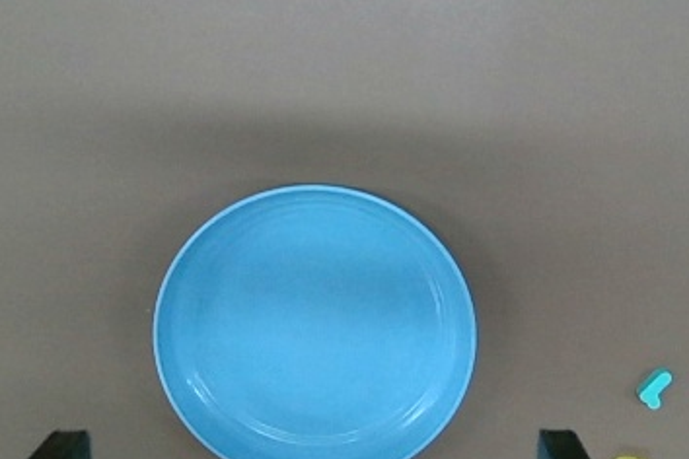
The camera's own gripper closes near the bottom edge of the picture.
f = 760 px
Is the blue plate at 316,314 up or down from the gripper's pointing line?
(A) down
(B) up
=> A
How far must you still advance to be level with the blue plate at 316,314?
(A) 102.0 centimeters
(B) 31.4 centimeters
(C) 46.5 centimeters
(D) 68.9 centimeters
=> B
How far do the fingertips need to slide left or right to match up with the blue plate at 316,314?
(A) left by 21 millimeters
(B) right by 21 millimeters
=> A
